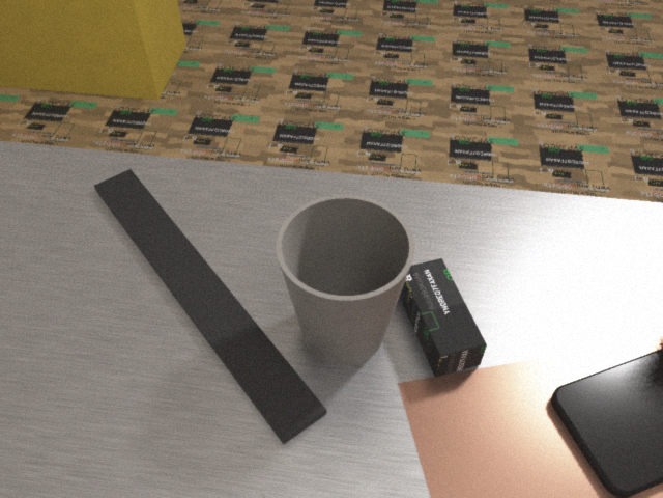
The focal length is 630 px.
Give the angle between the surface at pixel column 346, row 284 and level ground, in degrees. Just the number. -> 82
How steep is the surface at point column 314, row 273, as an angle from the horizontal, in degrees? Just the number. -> 82
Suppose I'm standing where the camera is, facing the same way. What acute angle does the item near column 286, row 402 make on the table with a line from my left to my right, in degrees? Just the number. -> 53
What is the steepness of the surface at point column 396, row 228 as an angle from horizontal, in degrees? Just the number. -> 82
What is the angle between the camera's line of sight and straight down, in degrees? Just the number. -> 40
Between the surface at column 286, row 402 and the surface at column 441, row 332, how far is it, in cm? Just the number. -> 11
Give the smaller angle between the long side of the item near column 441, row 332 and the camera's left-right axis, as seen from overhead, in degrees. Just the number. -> 74
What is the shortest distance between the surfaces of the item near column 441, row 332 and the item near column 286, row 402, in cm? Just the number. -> 7
